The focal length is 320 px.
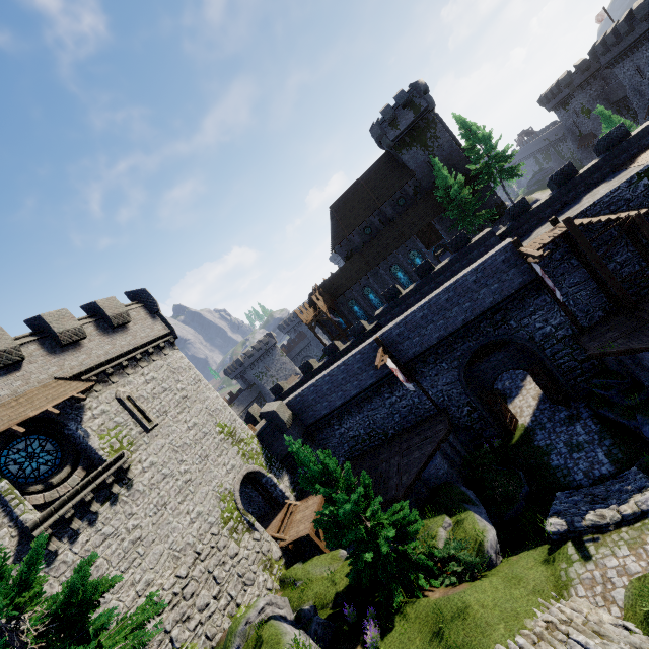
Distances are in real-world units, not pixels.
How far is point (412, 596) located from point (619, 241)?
20.2 metres

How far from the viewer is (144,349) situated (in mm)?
19859

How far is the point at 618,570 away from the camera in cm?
1031

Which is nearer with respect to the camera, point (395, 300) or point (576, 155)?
point (395, 300)

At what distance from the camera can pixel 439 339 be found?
21.0m

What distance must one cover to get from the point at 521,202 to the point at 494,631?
72.9 feet

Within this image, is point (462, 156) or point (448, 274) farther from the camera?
point (462, 156)

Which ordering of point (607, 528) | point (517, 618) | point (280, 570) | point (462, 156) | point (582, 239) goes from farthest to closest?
1. point (462, 156)
2. point (280, 570)
3. point (582, 239)
4. point (607, 528)
5. point (517, 618)

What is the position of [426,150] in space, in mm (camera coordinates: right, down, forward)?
(13377, -22828, 42594)

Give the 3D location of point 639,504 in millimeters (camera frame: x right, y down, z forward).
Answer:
(10977, 6275, 11312)

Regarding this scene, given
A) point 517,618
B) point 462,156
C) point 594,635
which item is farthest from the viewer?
point 462,156

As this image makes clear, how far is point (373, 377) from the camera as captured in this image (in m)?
23.0

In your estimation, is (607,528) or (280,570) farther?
(280,570)

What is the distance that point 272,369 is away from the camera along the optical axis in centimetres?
7531

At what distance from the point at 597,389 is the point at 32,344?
29.6m

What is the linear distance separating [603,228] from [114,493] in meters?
27.7

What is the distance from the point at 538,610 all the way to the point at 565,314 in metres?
15.1

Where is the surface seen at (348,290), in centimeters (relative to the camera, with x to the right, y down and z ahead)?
(350, -498, 4759)

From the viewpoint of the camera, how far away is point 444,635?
33.2ft

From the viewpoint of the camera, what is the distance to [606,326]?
59.5 ft

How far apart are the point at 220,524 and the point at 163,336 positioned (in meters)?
12.0

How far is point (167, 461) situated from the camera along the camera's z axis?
56.4 ft

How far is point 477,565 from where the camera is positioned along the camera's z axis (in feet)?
40.9
